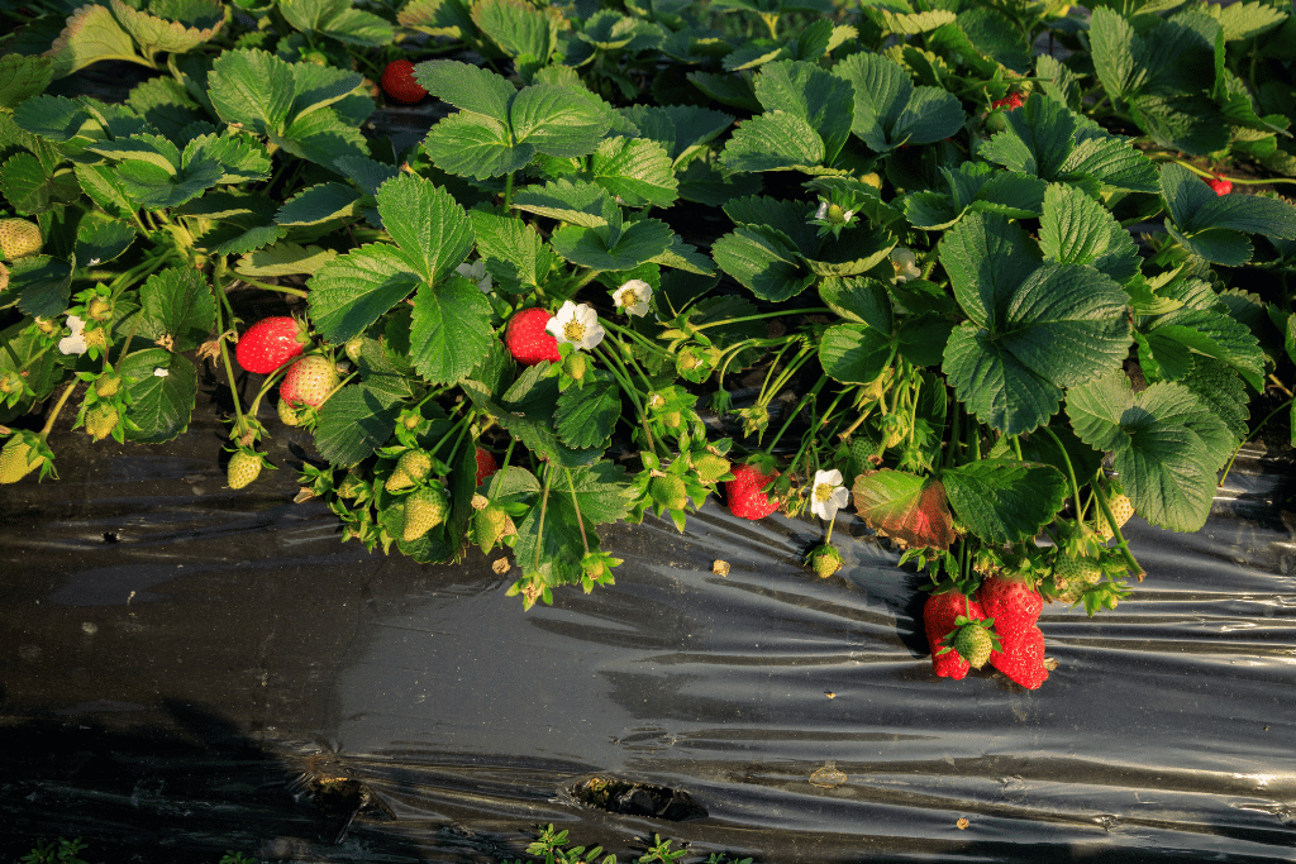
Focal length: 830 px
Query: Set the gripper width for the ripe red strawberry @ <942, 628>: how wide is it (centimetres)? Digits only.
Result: 3.0
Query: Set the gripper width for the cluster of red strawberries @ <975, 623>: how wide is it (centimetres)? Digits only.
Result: 6.0
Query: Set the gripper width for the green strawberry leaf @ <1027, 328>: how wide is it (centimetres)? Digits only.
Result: 8.5
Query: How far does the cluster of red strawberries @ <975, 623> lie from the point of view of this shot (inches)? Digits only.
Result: 15.5
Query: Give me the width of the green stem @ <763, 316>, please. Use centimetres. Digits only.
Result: 0.3
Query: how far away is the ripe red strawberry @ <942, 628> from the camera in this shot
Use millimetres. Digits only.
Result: 419
